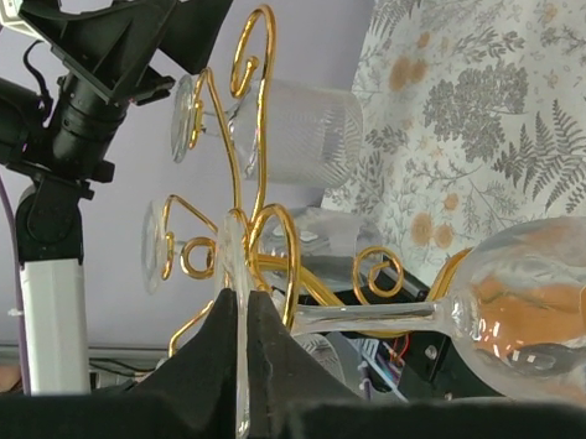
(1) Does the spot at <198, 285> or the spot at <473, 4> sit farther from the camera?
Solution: The spot at <198, 285>.
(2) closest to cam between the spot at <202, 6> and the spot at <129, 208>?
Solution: The spot at <202, 6>.
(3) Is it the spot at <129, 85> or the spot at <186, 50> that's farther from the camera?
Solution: The spot at <186, 50>.
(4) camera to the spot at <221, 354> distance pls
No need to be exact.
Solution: Around 93 millimetres.
